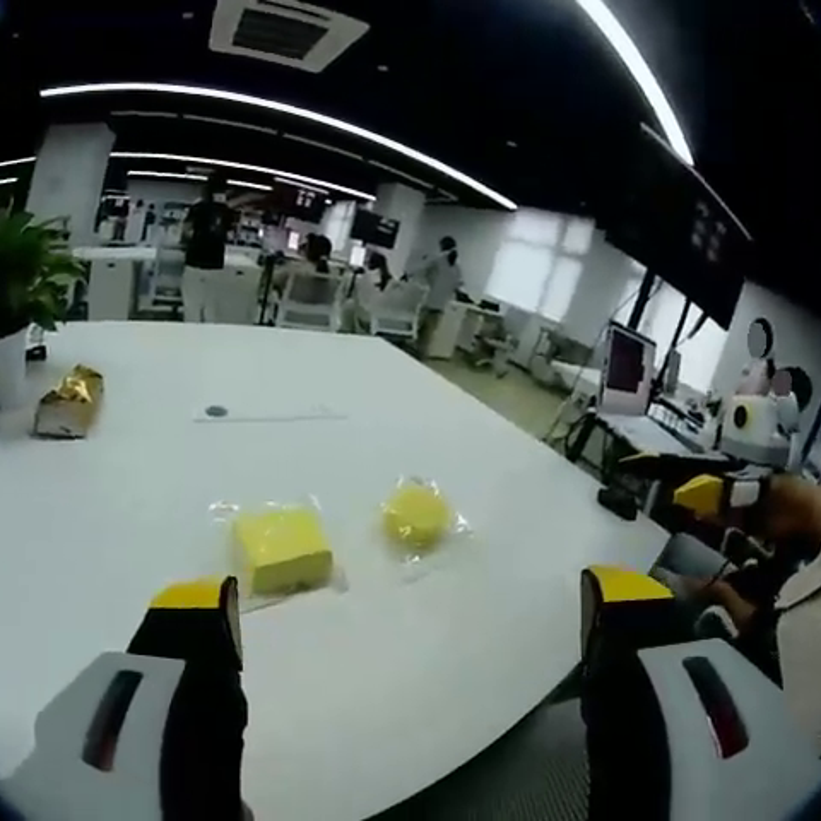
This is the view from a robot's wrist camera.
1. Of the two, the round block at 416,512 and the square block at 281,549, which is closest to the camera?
the square block
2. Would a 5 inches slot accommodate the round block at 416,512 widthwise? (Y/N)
Y
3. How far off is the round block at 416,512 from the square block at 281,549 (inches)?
around 7 inches
